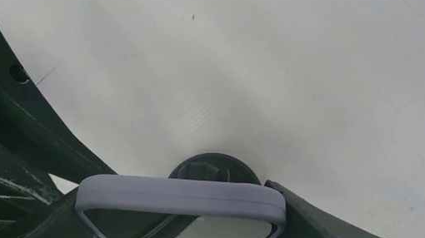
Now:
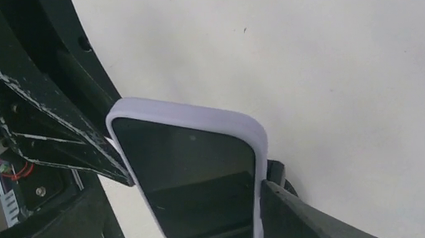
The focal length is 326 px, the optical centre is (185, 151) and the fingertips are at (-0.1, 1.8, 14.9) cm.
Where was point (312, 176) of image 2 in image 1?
[274, 162]
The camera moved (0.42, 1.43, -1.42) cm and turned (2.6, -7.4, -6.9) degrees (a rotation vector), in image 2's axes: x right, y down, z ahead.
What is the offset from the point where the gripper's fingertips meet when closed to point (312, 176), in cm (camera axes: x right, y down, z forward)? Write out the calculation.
In image 1: (274, 162)
Lens distortion: small
With the camera's turn undone = (274, 162) rotated by (-2.6, 7.4, 6.9) degrees = (318, 191)
Shift in y = 191 - 176 = 15 px
Pixels from centre = 191 - 151 = 40 px
Depth = (focal length · move down - pixels from centre · move ahead) / shift = (326 · 1.43 - 40 · (-1.42)) / 15 = (466.18 - (-56.8)) / 15 = 522.98 / 15 = 34.9 cm
Right of the camera = (x - centre x) · depth / focal length = (312 - 185) · 34.9 / 326 = 13.6 cm
Down from the camera = (y - centre y) · depth / focal length = (176 - 151) · 34.9 / 326 = 2.7 cm
From the fingertips = (right, down, depth) - fingertips = (13.6, 2.7, 34.9) - (-0.1, 1.8, 14.9) = (13.7, 0.9, 20.0) cm
Between the fingers? no
